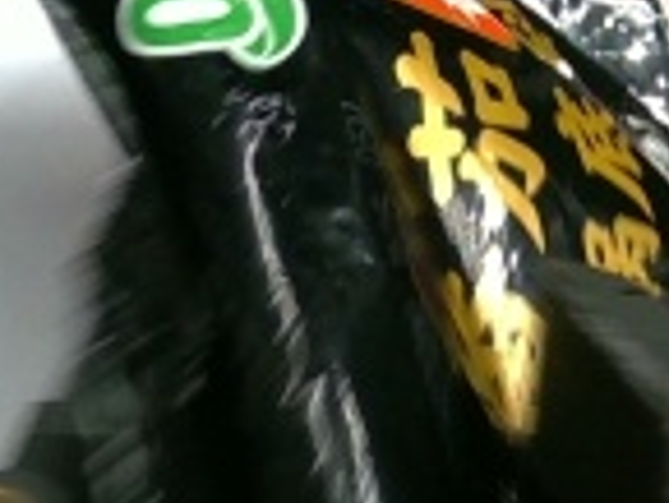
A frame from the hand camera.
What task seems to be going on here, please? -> The camera seems to be right up against a glossy black item, perhaps to handle it, but the exact task isn't clear.
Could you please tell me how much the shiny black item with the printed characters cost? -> I'm sorry, but the price can't be told from this photo.
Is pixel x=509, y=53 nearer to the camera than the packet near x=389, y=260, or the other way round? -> the packet near x=389, y=260
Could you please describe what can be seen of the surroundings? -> The view is too close and blurry to show the setting clearly, though there is a plain pale grey area at the left.
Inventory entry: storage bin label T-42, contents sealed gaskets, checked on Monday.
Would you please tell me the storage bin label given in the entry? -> T-42
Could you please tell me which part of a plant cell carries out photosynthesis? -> The chloroplast
